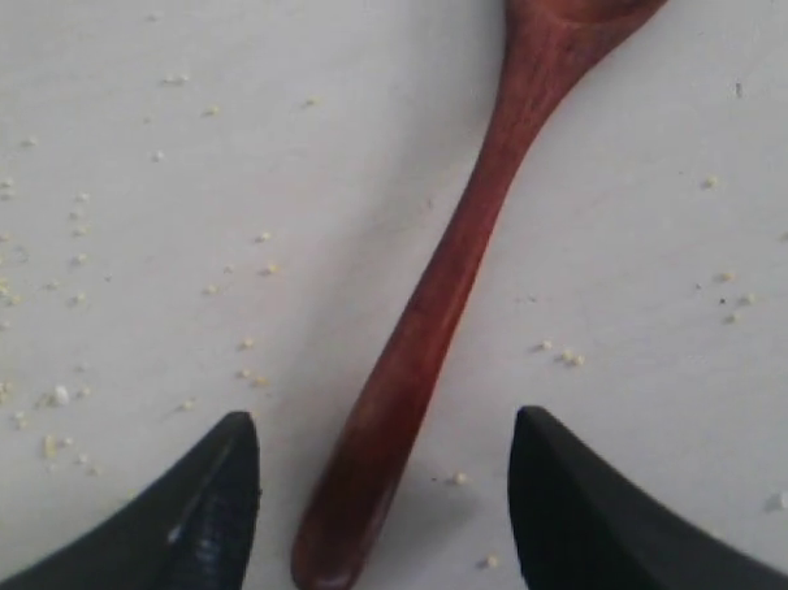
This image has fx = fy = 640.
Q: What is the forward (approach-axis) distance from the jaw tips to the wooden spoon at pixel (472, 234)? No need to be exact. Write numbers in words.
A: three centimetres
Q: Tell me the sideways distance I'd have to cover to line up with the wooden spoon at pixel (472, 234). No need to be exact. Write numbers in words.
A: two centimetres right
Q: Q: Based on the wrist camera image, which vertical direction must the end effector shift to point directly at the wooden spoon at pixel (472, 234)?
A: up
